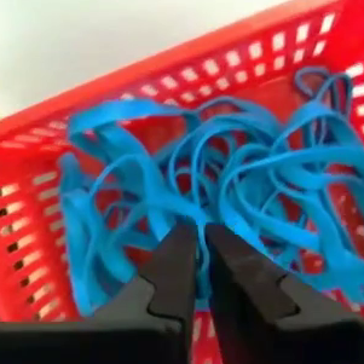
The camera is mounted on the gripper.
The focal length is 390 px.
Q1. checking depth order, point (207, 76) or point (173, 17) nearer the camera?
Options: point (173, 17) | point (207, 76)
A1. point (207, 76)

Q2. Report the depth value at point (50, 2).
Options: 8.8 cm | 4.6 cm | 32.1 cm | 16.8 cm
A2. 16.8 cm

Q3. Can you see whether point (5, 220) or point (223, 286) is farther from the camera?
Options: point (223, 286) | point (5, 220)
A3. point (5, 220)

